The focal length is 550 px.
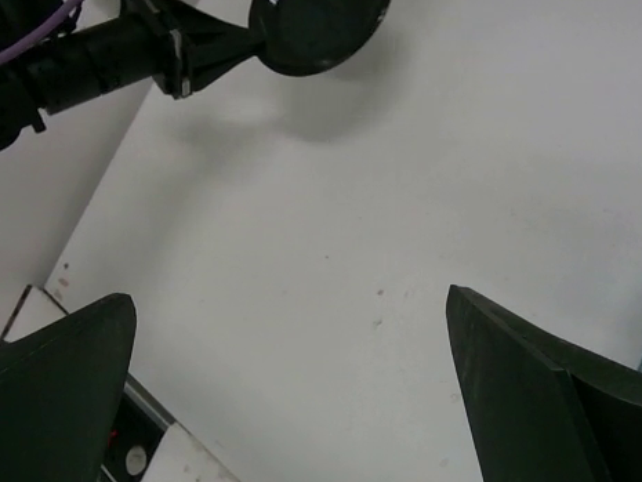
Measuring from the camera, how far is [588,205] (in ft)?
1.30

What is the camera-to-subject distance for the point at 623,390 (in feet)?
0.26

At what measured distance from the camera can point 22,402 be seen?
0.298 ft

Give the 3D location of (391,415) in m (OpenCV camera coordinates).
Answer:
(0.054, 0.135, 0.426)

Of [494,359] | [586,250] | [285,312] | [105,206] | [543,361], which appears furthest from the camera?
[105,206]

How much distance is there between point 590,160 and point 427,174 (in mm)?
131

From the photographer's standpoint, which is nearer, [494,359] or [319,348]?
[494,359]

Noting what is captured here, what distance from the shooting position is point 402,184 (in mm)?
496

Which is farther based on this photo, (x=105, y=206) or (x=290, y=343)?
(x=105, y=206)

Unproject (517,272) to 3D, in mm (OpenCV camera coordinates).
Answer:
(146, 24, 409)

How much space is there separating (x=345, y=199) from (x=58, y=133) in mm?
509

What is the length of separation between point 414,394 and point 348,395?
0.194 feet

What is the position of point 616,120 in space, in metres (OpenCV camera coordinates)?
(0.219, -0.089, 0.405)

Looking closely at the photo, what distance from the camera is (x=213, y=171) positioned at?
2.163 feet

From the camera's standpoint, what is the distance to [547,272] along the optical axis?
39.6 cm

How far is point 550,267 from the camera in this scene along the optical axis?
0.40 m

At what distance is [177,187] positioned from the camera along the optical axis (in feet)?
2.27

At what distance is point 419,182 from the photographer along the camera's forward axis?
0.48m

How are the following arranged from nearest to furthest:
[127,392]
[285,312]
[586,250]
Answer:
[586,250], [285,312], [127,392]

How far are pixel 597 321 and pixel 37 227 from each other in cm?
76.2

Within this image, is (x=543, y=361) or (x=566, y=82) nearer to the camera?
(x=543, y=361)

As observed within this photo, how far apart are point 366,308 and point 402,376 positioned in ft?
0.22

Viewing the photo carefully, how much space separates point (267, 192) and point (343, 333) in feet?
0.63
